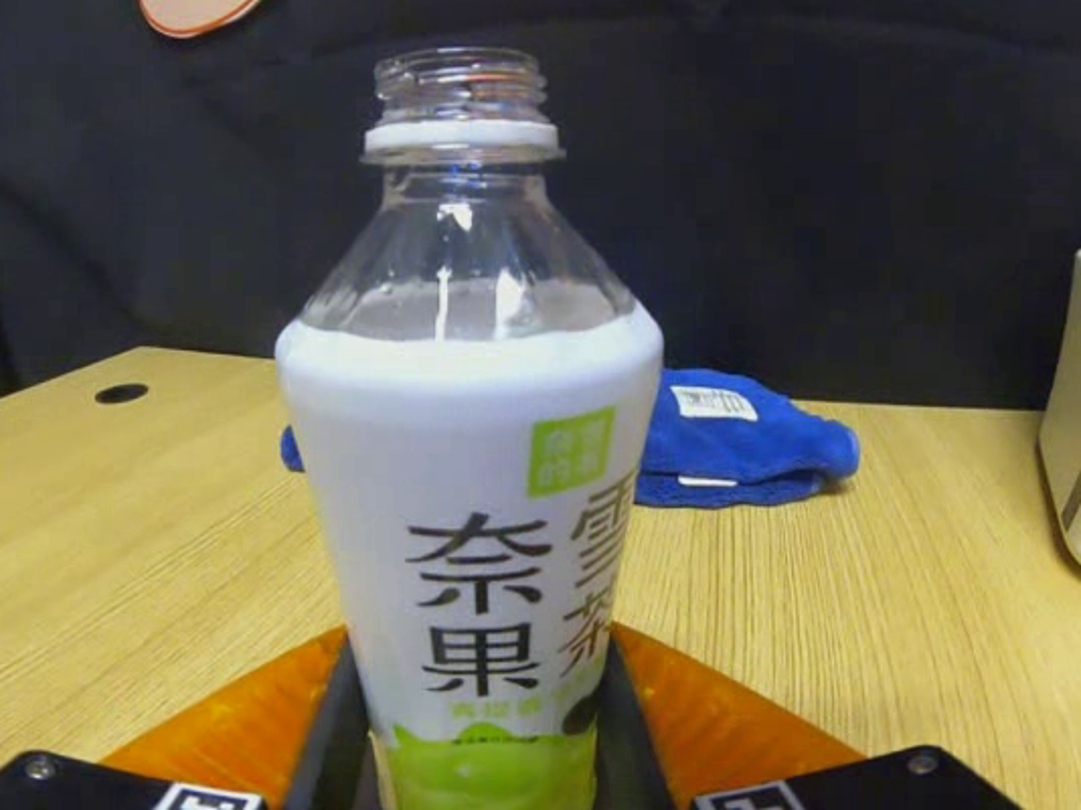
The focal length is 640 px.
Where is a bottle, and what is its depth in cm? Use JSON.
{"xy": [464, 353], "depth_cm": 7.6}
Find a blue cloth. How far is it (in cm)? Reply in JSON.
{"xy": [735, 438], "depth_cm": 31.3}
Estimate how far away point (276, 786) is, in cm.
7.7
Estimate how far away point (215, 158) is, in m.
0.486
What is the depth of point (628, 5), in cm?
32.0
